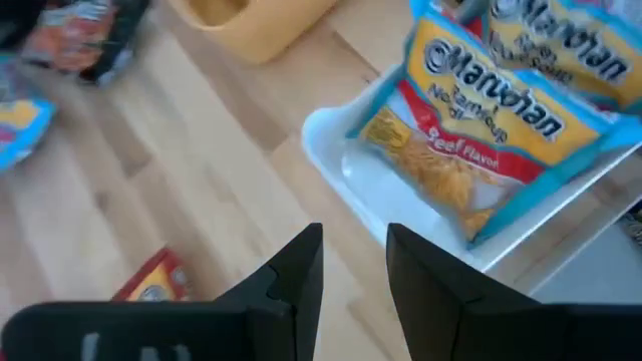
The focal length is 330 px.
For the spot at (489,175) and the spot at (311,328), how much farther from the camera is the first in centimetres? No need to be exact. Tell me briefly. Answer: 12 centimeters, approximately.
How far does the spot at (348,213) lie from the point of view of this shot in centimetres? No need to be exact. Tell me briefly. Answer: Roughly 28 centimeters from the viewpoint.
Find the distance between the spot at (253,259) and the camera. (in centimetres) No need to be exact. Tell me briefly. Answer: Its depth is about 29 centimeters.
